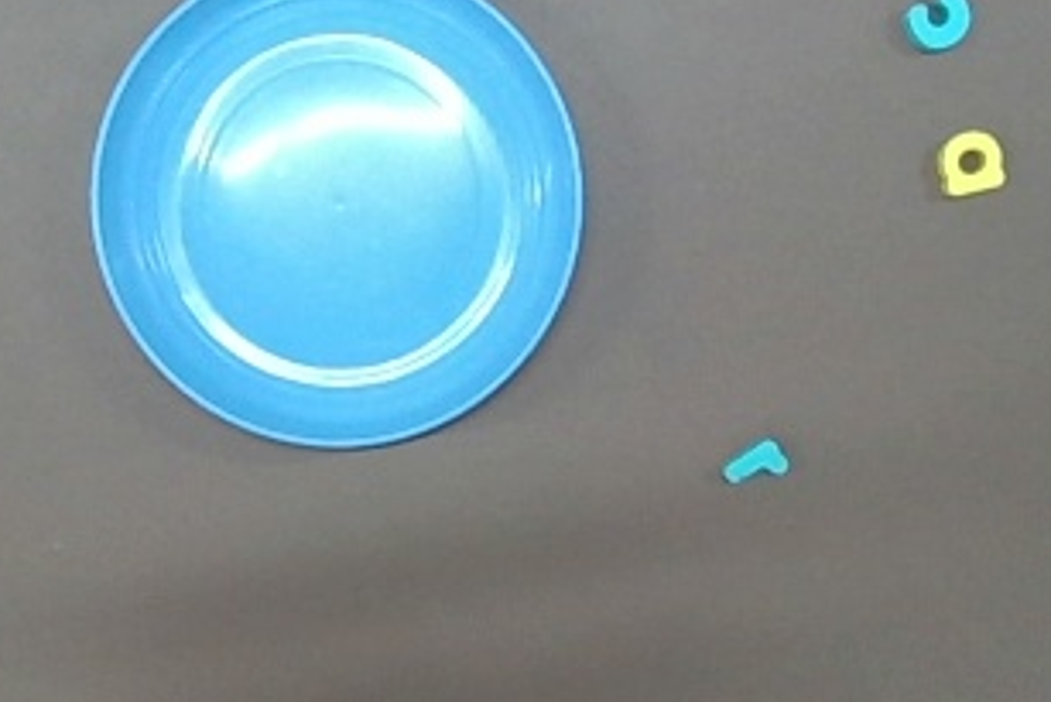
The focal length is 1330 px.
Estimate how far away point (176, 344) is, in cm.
54.8
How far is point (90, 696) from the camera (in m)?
0.58
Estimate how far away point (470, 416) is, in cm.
56.6
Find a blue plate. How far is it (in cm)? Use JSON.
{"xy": [337, 186], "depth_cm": 54.7}
